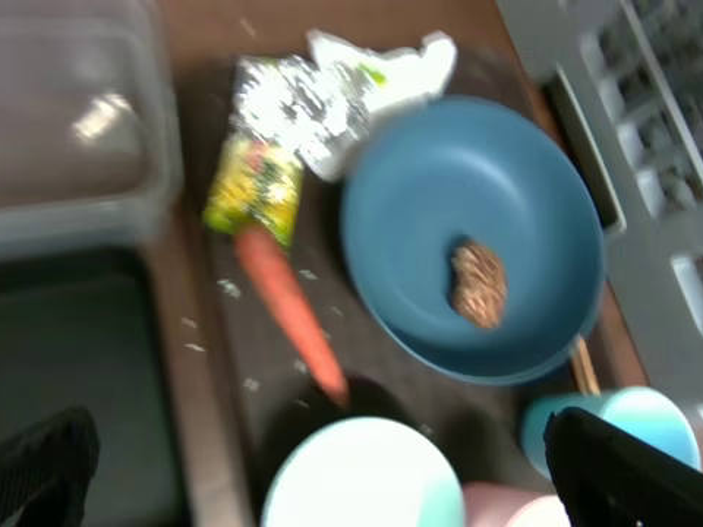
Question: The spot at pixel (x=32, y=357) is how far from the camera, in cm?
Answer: 27.6 cm

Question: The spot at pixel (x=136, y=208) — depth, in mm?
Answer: 226 mm

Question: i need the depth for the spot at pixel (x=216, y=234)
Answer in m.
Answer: 0.324 m

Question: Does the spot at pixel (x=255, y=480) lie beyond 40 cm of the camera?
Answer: no

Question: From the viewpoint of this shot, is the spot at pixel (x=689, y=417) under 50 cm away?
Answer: yes

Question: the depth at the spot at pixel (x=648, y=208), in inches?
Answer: 14.8 in

